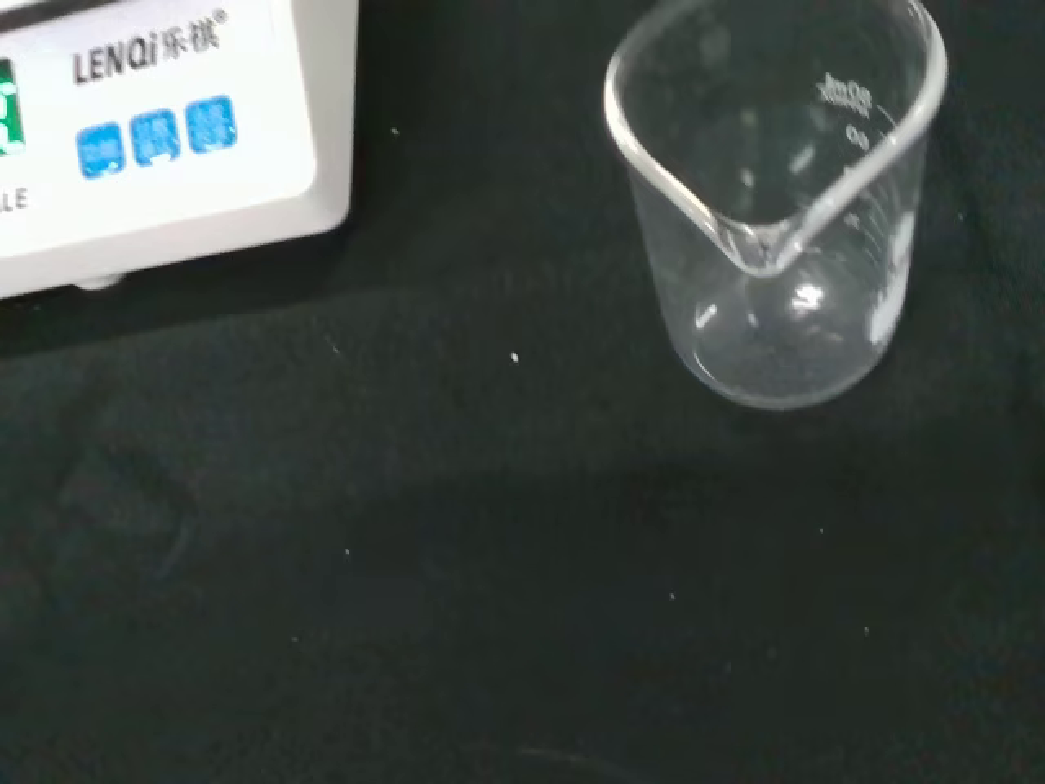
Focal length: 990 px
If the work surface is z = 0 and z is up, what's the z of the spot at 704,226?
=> 2.9 in
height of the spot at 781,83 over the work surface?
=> 2.1 in
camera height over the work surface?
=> 7.9 in
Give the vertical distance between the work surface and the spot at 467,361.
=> 0.0 in
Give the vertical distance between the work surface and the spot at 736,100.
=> 2.1 in
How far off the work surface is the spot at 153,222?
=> 0.8 in
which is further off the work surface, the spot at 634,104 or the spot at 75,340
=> The spot at 634,104
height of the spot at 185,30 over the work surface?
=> 1.7 in
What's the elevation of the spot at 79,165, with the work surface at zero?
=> 1.1 in
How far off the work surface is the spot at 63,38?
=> 1.7 in
